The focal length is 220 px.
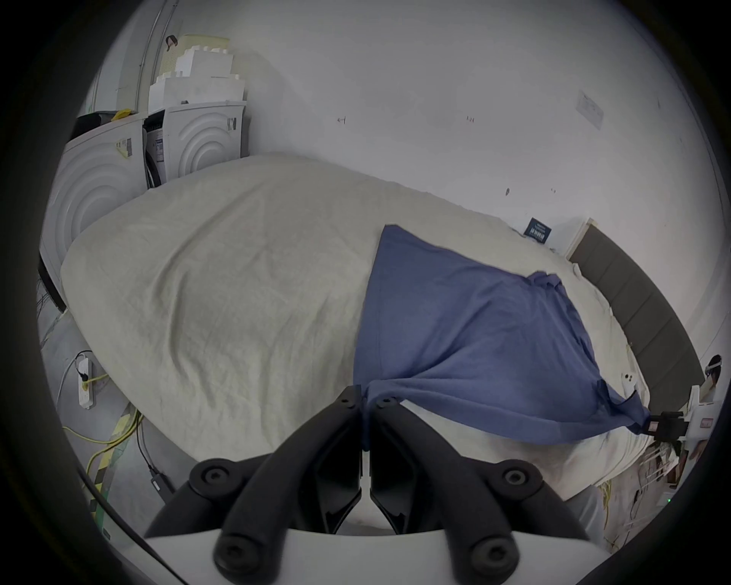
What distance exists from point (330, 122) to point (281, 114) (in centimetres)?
32.9

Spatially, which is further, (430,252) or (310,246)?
(430,252)

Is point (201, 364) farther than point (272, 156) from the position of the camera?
No

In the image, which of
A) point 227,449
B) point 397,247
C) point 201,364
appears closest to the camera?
point 227,449

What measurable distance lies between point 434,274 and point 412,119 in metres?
0.936

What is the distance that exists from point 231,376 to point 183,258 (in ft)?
0.826

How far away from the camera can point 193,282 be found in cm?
26.7

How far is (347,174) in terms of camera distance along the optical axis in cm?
87.7

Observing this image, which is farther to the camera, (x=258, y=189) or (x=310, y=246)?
(x=258, y=189)

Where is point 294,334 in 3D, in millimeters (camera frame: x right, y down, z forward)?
(-91, 52, 260)

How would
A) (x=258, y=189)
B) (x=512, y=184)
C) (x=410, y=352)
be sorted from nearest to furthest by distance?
(x=410, y=352), (x=258, y=189), (x=512, y=184)

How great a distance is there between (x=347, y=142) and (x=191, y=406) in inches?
48.99

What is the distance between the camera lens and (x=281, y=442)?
0.557 feet

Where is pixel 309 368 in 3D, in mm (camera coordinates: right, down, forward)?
(-66, 86, 233)

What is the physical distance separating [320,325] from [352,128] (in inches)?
44.01

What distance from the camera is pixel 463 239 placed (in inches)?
23.87

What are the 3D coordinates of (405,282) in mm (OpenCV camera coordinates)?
(69, -20, 377)

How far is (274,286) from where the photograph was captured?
306 mm

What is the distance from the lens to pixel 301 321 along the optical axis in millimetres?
276

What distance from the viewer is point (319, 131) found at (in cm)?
95.9

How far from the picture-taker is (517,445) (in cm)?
19.7

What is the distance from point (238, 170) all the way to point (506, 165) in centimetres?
127.1

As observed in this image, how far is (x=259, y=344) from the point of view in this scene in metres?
0.236
